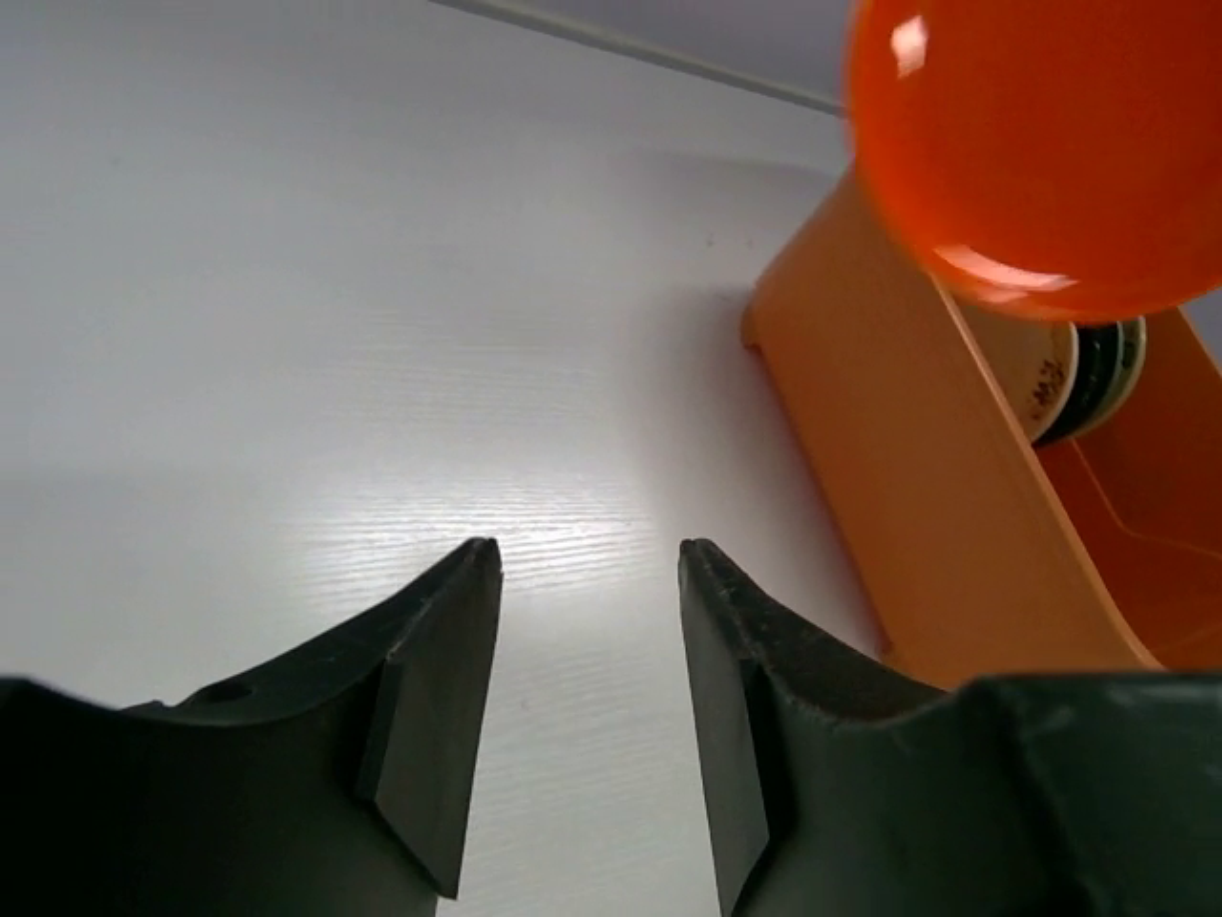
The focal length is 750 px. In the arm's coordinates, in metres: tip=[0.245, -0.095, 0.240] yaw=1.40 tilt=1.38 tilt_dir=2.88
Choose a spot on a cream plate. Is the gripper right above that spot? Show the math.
Cream plate: pixel (1041, 377)
Where the gripper would land: (378, 717)
Offset right in the image ≈ 0.352 m
Offset up in the image ≈ 0.208 m
Image right, in the arm's axes = (cos(yaw), sin(yaw)) = (cos(1.40), sin(1.40)) = (0.170, 0.985)
Image up, in the arm's axes = (-sin(yaw), cos(yaw)) = (-0.985, 0.170)
Move = offset right * image right + offset up * image up = 0.352 * (0.170, 0.985) + 0.208 * (-0.985, 0.170) = (-0.145, 0.382) m
Target = tip + move = (0.245, -0.095) + (-0.145, 0.382) = (0.100, 0.287) m
Distance to move = sqrt((-0.145)^2 + 0.382^2) = 0.409 m
Lined up (within 0.02 m)? 0.409 >= 0.02, so no
